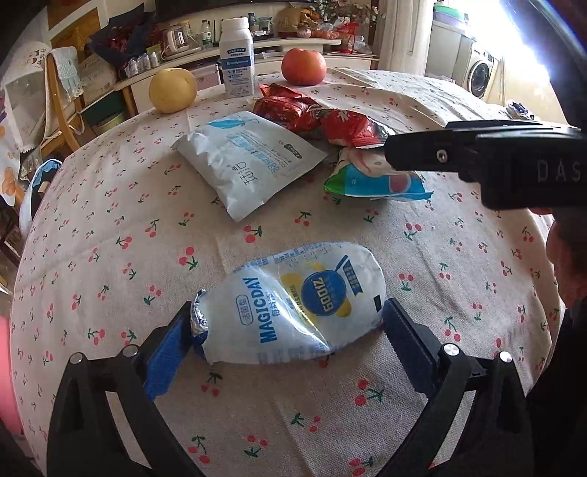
The z-distance from the camera to the surface at (305,144) is 7 in.
As far as I can tell, the surface at (289,383) is 4 in from the camera.
The straight-line distance between the surface at (305,144) and the surface at (314,51) is 10 in.
The surface at (191,265) has a depth from the camera of 5 in.
From the lens, the surface at (407,319) is about 3 in away.
The surface at (289,383) and the surface at (110,230) are 7 in apart.
The distance between the lens and the surface at (314,51) is 11 in.
Comparing how far the surface at (110,230) and the surface at (144,321) are from the camera, the nearer is the surface at (144,321).
